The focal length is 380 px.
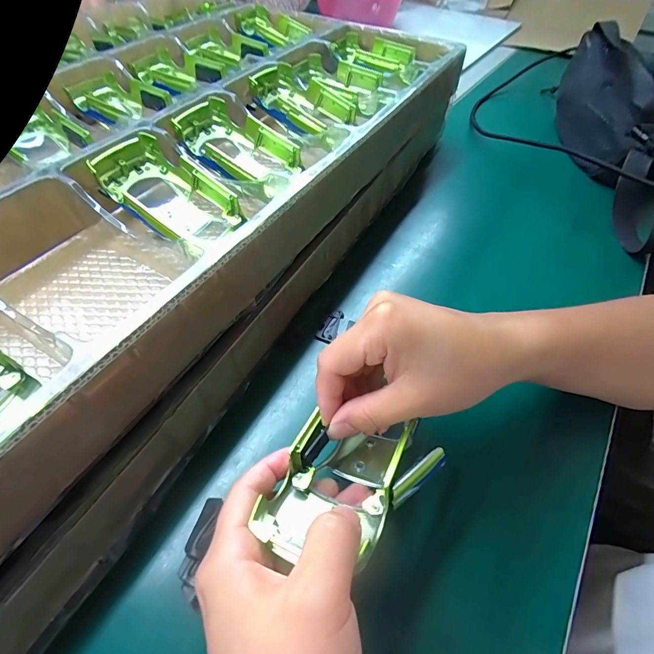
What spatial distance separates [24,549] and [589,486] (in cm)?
31.0

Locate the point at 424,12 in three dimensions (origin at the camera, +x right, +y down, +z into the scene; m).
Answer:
(0.241, -0.775, 0.932)

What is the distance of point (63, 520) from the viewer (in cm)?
17.2

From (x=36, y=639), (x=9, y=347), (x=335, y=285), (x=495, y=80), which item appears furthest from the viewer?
(x=495, y=80)

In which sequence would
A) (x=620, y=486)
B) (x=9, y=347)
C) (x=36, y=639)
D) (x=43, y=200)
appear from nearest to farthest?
(x=36, y=639)
(x=9, y=347)
(x=43, y=200)
(x=620, y=486)

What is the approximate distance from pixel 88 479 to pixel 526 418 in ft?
0.86

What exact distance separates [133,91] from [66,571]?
412mm

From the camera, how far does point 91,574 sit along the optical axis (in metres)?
0.19

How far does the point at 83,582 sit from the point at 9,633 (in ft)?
0.10

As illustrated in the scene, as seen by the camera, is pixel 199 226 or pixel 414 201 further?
pixel 414 201

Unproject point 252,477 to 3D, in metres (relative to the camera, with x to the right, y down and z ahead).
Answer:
(-0.035, 0.072, 0.181)

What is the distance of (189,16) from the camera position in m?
0.49

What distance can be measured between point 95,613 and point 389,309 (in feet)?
0.76

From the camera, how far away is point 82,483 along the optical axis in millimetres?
179

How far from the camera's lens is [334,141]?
13.27 inches

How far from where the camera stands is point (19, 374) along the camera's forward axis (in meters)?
0.18

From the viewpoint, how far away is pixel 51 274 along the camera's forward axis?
0.26 meters

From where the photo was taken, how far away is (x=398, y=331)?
6.96 inches

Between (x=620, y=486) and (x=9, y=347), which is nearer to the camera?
(x=9, y=347)

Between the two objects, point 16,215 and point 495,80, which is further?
point 495,80

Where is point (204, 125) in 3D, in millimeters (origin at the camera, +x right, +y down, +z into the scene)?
(-104, -172, 322)

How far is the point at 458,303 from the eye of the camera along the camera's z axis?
0.50 meters

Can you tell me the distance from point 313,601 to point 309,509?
0.07 meters
